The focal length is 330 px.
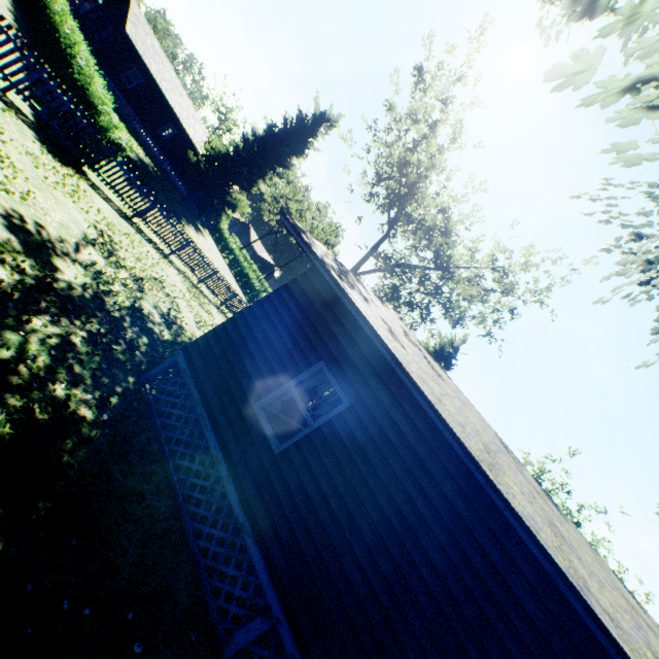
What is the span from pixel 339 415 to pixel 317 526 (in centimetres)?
176

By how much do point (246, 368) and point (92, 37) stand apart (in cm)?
3940

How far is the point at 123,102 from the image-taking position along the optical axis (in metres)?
30.7

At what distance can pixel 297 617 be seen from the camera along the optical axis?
479cm

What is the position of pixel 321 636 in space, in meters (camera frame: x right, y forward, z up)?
(-0.11, 4.63, -4.32)

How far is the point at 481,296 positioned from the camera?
837 inches

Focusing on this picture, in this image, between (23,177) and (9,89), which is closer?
(23,177)

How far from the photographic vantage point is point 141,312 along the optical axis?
9234 mm

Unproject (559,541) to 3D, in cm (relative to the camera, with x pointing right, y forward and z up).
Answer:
(328, 470, -302)

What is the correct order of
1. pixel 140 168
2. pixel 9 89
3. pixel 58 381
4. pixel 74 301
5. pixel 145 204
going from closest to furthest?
pixel 58 381, pixel 74 301, pixel 9 89, pixel 145 204, pixel 140 168

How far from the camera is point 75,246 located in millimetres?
7961

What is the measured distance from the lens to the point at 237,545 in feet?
17.8

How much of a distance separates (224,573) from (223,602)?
90cm

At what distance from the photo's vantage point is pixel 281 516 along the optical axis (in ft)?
17.7

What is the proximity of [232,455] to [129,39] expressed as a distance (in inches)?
1483

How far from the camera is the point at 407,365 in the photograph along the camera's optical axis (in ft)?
16.5

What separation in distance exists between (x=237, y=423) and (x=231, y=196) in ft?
115

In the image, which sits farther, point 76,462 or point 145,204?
point 145,204

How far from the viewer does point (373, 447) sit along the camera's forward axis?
219 inches

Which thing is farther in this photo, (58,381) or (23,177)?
(23,177)

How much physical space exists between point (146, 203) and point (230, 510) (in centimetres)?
1307

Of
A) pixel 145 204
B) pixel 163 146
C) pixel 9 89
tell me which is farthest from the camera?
pixel 163 146

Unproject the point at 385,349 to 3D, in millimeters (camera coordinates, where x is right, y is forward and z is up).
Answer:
(843, 4949, -302)
